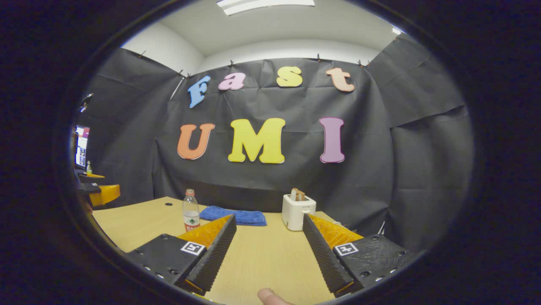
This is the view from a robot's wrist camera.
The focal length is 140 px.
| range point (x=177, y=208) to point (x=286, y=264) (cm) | 78 |
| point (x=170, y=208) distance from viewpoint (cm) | 71 |
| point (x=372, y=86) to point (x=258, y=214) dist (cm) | 127 |
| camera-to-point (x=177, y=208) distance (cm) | 74 |
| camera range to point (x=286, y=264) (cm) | 32 |
